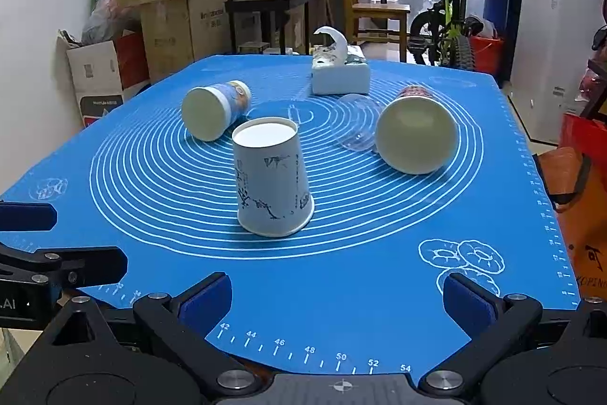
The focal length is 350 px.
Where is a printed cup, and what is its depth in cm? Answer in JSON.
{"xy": [415, 130], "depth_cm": 32.5}
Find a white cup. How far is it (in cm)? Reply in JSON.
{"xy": [276, 203], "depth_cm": 26.0}
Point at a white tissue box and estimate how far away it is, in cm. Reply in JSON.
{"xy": [332, 79], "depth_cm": 51.3}
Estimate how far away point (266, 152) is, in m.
0.239
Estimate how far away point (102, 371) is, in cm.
4.9
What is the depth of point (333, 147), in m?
0.393
